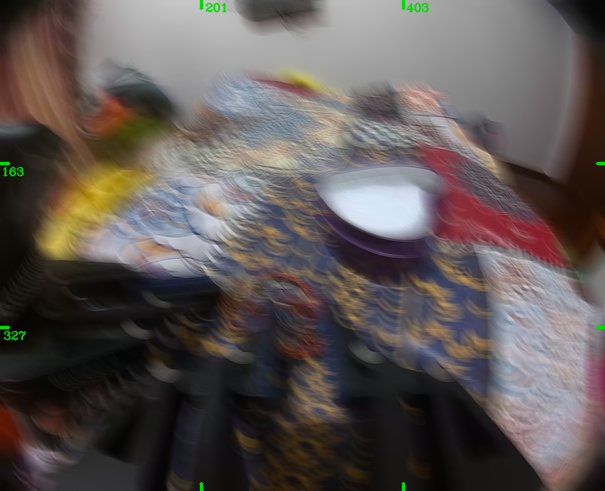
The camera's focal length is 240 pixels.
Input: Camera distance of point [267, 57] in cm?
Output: 105.5 cm
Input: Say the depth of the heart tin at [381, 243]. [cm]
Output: 11.9 cm
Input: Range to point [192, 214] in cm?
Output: 21.5 cm
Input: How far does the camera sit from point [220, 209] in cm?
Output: 22.9 cm
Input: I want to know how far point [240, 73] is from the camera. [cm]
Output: 114.6 cm
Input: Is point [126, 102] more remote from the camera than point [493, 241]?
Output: Yes
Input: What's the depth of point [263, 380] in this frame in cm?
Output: 6.7 cm
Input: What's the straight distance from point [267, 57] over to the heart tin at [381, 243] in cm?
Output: 146.5 cm
